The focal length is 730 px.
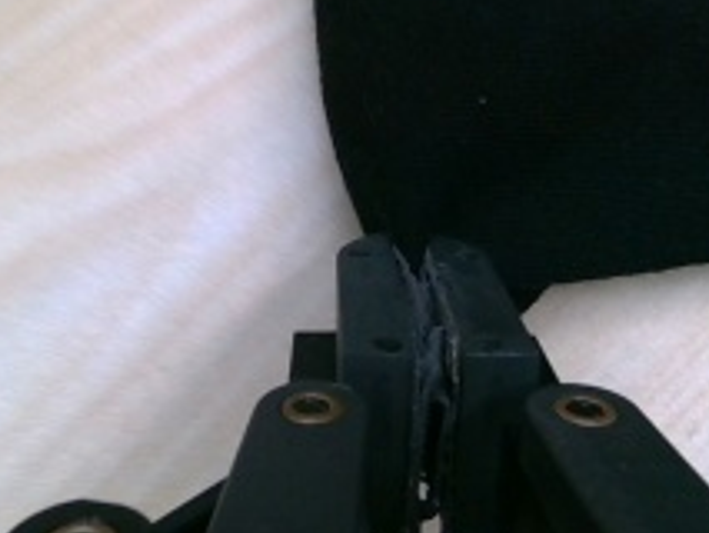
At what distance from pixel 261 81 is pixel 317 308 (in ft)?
0.150

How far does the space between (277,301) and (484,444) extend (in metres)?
0.056

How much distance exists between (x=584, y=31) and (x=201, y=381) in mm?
86

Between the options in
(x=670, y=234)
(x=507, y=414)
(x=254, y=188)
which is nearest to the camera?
(x=507, y=414)

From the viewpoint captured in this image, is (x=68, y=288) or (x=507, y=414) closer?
(x=507, y=414)

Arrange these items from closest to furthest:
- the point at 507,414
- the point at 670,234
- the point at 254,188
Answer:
1. the point at 507,414
2. the point at 670,234
3. the point at 254,188

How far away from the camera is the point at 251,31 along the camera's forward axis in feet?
0.459

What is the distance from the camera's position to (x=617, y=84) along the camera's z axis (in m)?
0.118

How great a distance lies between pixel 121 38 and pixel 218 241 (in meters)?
0.047

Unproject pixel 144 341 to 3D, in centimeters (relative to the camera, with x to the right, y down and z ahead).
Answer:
(-3.5, 1.3, 12.2)

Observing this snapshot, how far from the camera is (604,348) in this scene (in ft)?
0.394

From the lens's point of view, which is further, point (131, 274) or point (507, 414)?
point (131, 274)

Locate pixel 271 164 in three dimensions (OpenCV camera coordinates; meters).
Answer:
(-0.015, -0.018, 0.132)

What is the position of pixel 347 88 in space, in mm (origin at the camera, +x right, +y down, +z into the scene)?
(-1, -30, 120)

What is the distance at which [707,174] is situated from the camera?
0.113 m

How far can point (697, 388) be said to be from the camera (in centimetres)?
12.0

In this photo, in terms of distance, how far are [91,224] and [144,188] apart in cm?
1.1

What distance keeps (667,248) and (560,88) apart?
0.030 m

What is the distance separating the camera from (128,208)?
0.422 feet

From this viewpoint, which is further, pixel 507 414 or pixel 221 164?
pixel 221 164

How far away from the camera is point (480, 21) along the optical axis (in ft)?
0.401

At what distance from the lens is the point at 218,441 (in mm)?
117

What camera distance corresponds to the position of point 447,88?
4.58 inches
